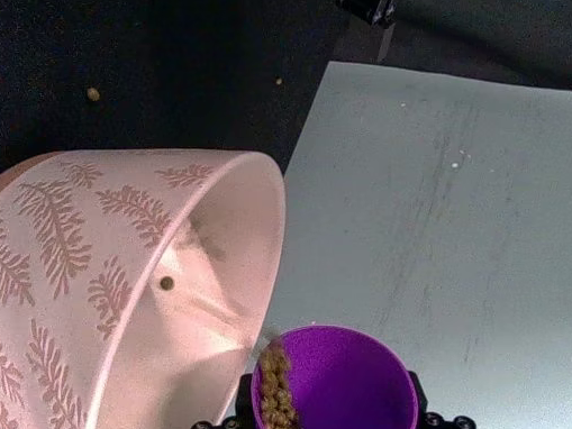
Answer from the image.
In the comparison between point [163, 71] and point [430, 35], the closer to the camera is point [163, 71].
Relative to the camera, point [201, 385] sits at a depth of 0.208 m.
Point [544, 428] is farther from the camera than point [125, 98] by 0.415 m.
The extra depth of point [520, 295] over point [65, 370] is 0.566 m.
